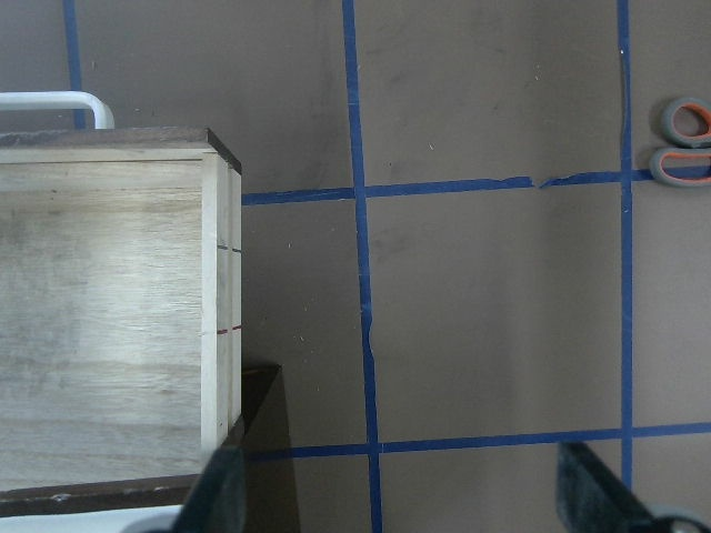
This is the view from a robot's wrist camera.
Q1. How far apart sideways are the gripper tips and the scissors at pixel (694, 143), and in what direction (mm)?
A1. right: 278

Q2. If the gripper moves 180 mm in the direction it points, is it still short of the scissors at pixel (694, 143), or not? (yes/no)
A2. yes

Q3. In the camera's picture, would you move the gripper up or down to point at the scissors at pixel (694, 143)?
A3. up

